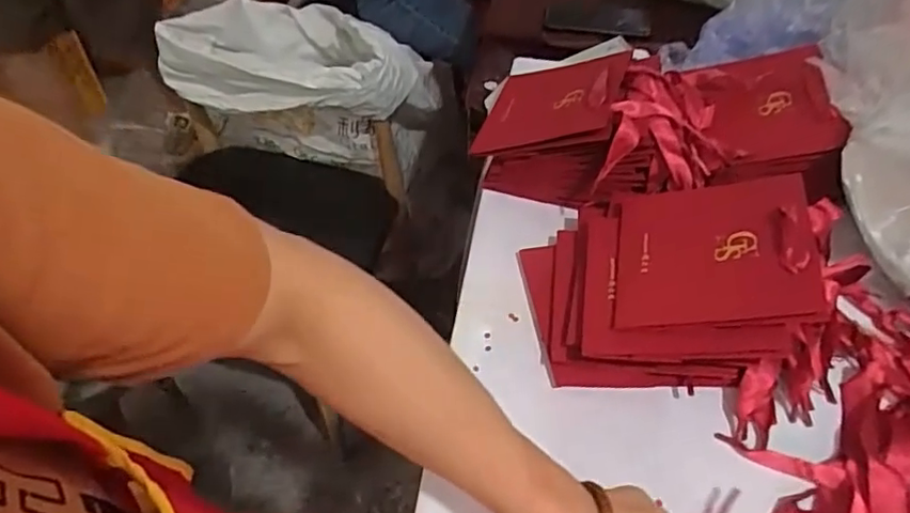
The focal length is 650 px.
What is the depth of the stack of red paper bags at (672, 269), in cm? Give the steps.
Endpoints: (530, 308), (824, 266)
Real size ~ 23.6 cm
Size in pixels = sqrt((824 - 530)**2 + (308 - 266)**2) = 297 px
Depth = focal length * real size / size in pixels = 650 * 23.6 / 297 = 51.6 cm
